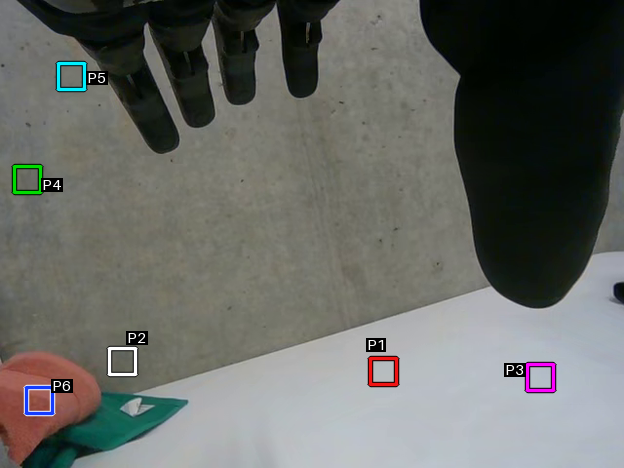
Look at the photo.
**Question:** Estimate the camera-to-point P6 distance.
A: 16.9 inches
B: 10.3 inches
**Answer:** A

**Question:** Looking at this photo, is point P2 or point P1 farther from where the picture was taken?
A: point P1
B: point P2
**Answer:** B

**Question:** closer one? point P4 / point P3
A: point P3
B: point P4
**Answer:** A

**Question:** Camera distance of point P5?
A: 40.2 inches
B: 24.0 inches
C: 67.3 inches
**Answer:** B

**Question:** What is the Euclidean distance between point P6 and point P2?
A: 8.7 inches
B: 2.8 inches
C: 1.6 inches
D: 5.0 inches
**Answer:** A

